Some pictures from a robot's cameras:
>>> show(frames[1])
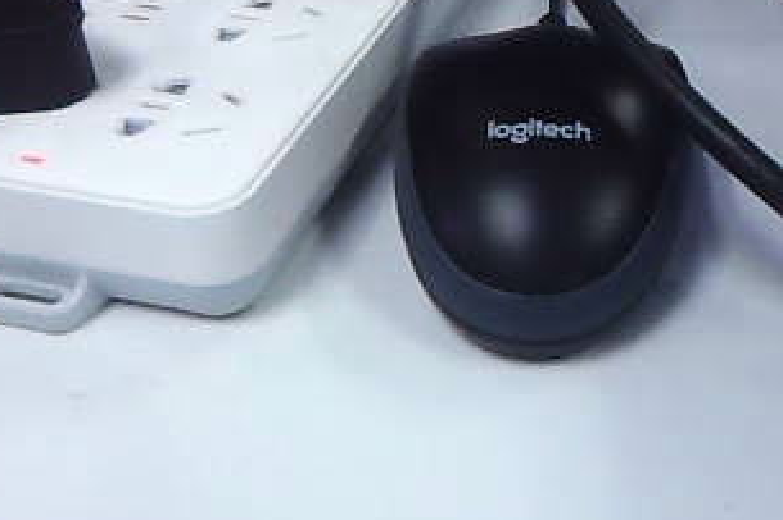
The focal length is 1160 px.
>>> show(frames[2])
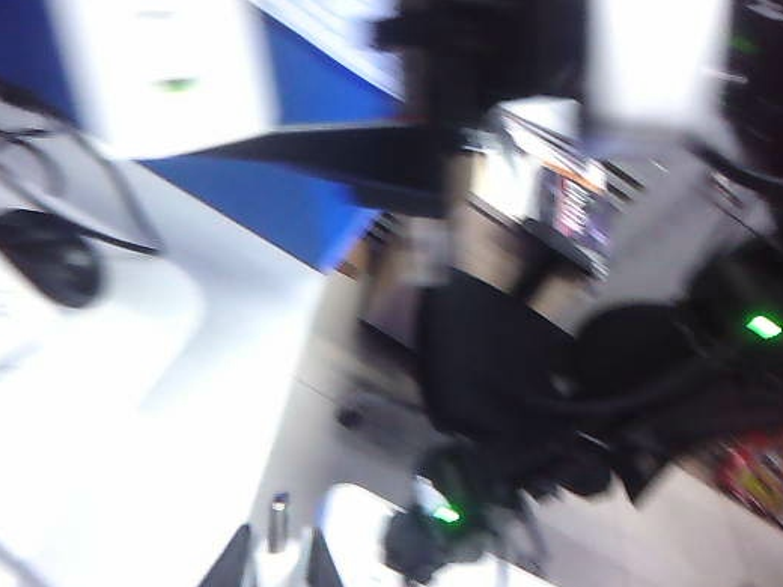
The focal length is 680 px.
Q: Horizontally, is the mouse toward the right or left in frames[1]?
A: right
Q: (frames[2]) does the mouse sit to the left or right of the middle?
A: left
